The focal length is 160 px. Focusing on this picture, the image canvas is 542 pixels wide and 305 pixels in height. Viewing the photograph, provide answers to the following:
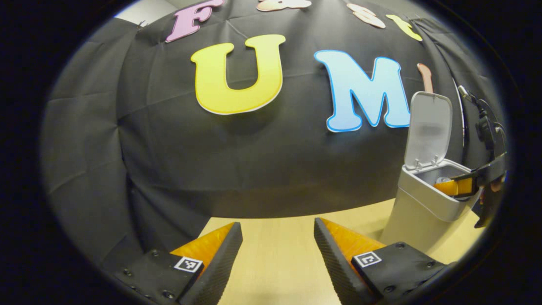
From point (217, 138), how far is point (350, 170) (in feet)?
1.512

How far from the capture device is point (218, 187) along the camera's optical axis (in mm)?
533

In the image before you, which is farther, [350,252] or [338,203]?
[338,203]

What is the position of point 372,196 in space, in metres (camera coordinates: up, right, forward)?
(-0.199, 0.402, 0.505)

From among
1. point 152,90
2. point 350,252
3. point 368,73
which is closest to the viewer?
point 350,252

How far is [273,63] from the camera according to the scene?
43.4cm

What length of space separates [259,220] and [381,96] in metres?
0.695

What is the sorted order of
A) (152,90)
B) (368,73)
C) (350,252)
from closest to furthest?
(350,252) → (368,73) → (152,90)

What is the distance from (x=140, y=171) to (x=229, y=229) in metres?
0.718

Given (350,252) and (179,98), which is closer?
(350,252)

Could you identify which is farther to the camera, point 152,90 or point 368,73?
point 152,90

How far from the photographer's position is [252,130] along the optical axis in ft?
1.584

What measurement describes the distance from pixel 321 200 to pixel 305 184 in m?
0.100

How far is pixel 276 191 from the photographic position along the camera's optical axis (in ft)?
1.722

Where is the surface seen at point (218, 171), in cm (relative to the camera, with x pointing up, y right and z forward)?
(-7.3, -18.0, 51.6)

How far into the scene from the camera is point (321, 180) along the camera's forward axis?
1.662ft

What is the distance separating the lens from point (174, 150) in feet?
1.679

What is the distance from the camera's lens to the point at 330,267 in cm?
7.1

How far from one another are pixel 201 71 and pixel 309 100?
392 mm

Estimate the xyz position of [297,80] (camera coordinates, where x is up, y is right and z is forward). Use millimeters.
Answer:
(259, 81, 443)

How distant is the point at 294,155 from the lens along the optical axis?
1.615ft

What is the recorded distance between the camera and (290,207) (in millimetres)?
540

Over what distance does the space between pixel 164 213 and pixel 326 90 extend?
913 mm
